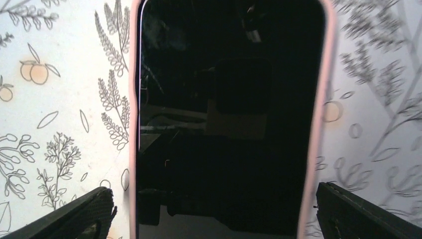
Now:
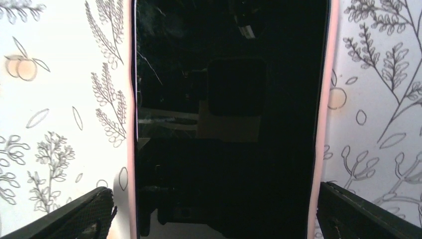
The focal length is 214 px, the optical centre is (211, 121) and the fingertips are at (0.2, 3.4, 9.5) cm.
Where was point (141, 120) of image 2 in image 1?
[143, 126]
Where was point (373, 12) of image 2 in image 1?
[370, 30]
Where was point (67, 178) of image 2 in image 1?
[73, 176]
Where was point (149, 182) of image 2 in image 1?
[148, 183]
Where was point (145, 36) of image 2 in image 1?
[149, 48]
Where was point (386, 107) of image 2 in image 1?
[380, 122]
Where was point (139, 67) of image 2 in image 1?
[142, 76]
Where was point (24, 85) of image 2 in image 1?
[36, 89]
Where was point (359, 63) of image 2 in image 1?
[354, 79]
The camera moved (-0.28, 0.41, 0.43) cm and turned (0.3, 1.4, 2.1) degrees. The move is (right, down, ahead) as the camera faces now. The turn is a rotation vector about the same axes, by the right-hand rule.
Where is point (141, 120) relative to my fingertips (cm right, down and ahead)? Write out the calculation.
Same point in image 1: (143, 126)
Lens distortion: small
With the camera's turn undone = (143, 126) rotated by (-0.3, -1.4, -2.1) degrees = (137, 130)
Disparity in y = 130 - 120 = 10 px
Pixels from centre = 130 - 121 = 9 px
Depth = (focal length * move down - pixels from centre * move ahead) / disparity = (214 * 0.41 - 9 * 0.43) / 10 = (87.74 - 3.87) / 10 = 83.87 / 10 = 8.4 cm
Right of the camera = (x - centre x) * depth / focal length = (141 - 211) * 8.4 / 214 = -2.7 cm
Down from the camera = (y - centre y) * depth / focal length = (120 - 121) * 8.4 / 214 = 0.0 cm
From the fingertips = (right, down, depth) - fingertips = (-2.7, 0.0, 8.4) - (0.2, 3.4, 9.5) = (-2.9, -3.4, -1.1) cm
Would the fingertips close on that exact spot? no
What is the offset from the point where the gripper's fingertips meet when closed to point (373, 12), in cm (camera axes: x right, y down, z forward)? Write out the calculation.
Same point in image 1: (370, 30)
Lens distortion: small
With the camera's turn undone = (370, 30) rotated by (-0.3, -1.4, -2.1) degrees = (358, 27)
Disparity in x = 358 - 373 = -15 px
Pixels from centre = 358 - 211 = 147 px
Depth = (focal length * move right - pixels from centre * move ahead) / disparity = (214 * (-0.28) - 147 * 0.43) / (-15) = (-59.92 - 63.21) / (-15) = -123.13 / (-15) = 8.2 cm
Right of the camera = (x - centre x) * depth / focal length = (373 - 211) * 8.2 / 214 = 6.2 cm
Down from the camera = (y - centre y) * depth / focal length = (12 - 121) * 8.2 / 214 = -4.2 cm
From the fingertips = (right, down, depth) - fingertips = (6.2, -4.2, 8.2) - (0.2, 3.4, 9.5) = (6.0, -7.6, -1.3) cm
Would the fingertips close on that exact spot? no
